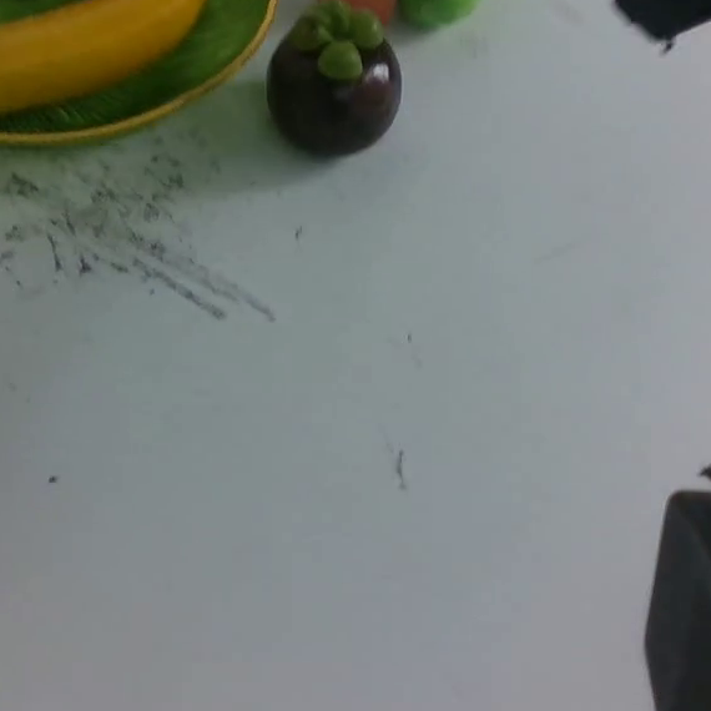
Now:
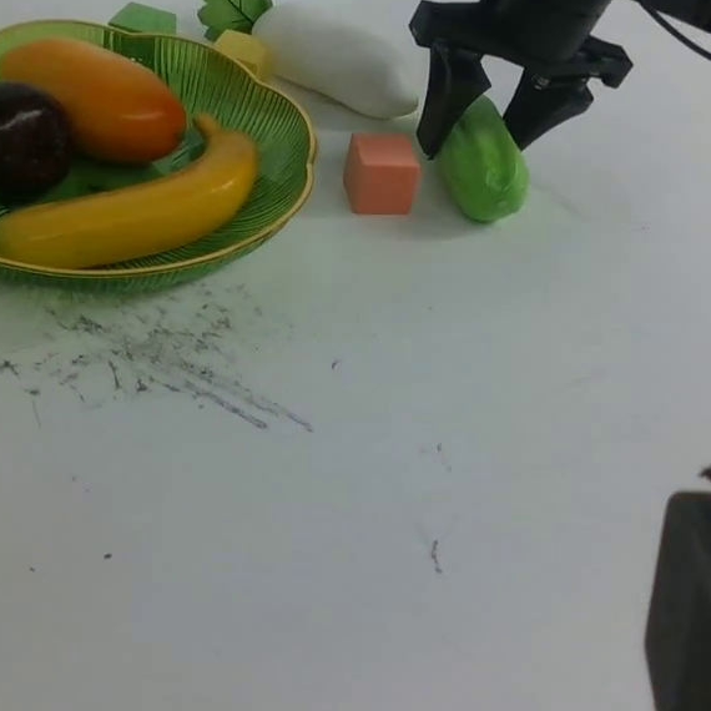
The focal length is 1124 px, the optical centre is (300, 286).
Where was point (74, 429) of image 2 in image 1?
[10, 323]
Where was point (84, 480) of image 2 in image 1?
[23, 387]
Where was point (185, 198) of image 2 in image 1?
[129, 30]
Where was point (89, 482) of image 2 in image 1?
[29, 389]
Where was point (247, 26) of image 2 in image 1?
out of view
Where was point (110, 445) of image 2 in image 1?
[51, 342]
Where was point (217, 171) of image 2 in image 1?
out of view
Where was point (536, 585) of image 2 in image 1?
[504, 501]
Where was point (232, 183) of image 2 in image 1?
out of view
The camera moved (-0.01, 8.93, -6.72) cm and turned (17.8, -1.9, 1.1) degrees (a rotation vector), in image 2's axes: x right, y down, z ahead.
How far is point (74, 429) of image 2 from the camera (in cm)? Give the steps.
Same point in image 1: (10, 323)
Lens distortion: small
Without the rotation = (10, 323) rotated by (-17.8, 1.9, -1.1) degrees = (37, 692)
Disparity in y = 692 − 429 = 263 px
Pixels from centre = 692 − 286 = 406 px
Depth = (focal length × move down − pixels from centre × move ahead) ÷ disparity = (1124 × 8.93 − 406 × (-6.72)) ÷ 263 = (10037.32 − (-2728.32)) ÷ 263 = 12765.64 ÷ 263 = 48.5 cm
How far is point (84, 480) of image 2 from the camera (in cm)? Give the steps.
Same point in image 1: (23, 387)
Lens distortion: small
Without the rotation = (23, 387) rotated by (-17.8, 1.9, -1.1) degrees = (47, 765)
Disparity in y = 765 − 480 = 285 px
Pixels from centre = 765 − 286 = 479 px
Depth = (focal length × move down − pixels from centre × move ahead) ÷ disparity = (1124 × 8.93 − 479 × (-6.72)) ÷ 285 = (10037.32 − (-3218.88)) ÷ 285 = 13256.2 ÷ 285 = 46.5 cm
